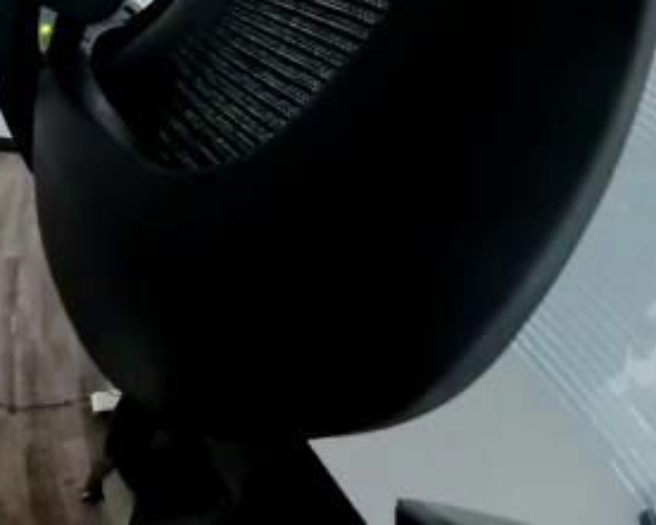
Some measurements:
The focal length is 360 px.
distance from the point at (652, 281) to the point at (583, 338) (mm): 161
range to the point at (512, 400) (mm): 543
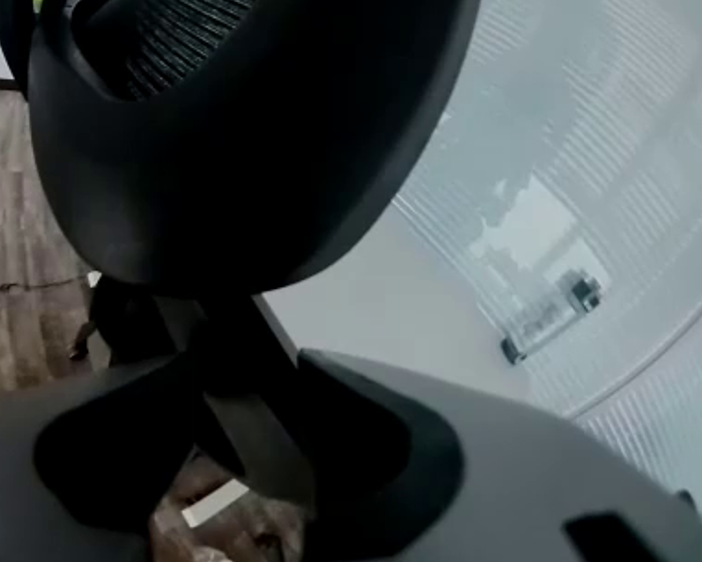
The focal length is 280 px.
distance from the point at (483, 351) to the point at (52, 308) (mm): 1403
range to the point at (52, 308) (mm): 685
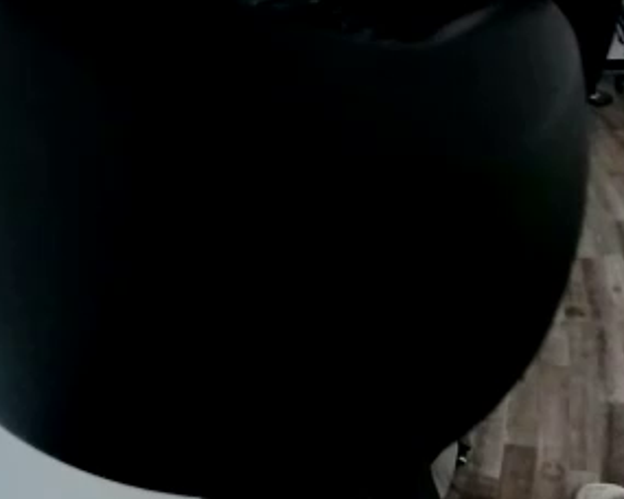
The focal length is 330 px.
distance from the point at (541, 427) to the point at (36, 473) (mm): 1415
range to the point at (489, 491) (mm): 780
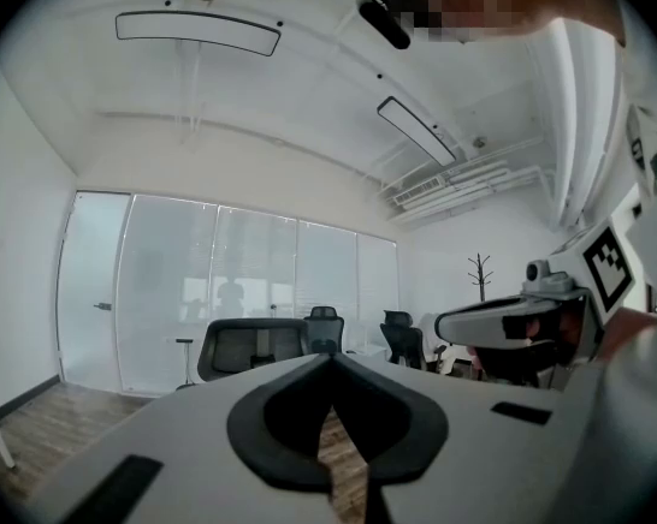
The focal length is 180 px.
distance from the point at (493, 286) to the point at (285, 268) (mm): 3128
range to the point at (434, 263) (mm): 3139
